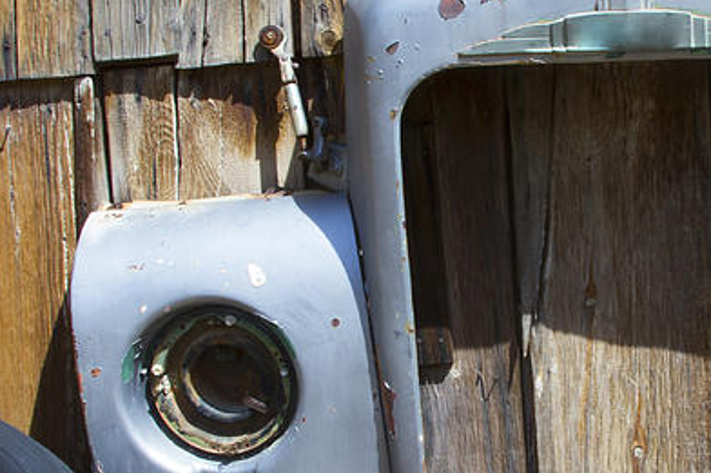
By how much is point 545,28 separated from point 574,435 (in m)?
0.75

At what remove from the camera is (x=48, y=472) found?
2176mm

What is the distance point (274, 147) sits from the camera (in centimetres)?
232

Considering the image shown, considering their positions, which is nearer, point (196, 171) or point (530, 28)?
point (530, 28)

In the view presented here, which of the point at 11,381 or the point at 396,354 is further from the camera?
the point at 11,381

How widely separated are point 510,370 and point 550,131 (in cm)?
44

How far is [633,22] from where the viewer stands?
1.89 m

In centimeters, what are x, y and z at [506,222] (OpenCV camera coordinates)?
(27, -3, 223)

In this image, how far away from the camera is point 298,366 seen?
6.96 ft

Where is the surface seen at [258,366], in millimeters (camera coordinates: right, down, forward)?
(-167, 229, 2221)

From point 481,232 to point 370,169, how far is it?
298mm

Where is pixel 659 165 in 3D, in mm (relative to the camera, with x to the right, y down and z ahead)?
(535, -125, 2173)

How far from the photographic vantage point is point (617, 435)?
220 centimetres

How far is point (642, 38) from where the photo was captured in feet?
6.21

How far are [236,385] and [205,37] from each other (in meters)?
0.63

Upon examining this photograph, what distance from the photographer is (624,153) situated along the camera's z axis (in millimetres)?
2182

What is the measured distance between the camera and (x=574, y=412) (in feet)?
7.27

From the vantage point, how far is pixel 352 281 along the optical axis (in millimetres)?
2097

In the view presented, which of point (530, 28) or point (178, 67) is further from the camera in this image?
point (178, 67)

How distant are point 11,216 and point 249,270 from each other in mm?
567

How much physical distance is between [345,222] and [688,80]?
646 mm
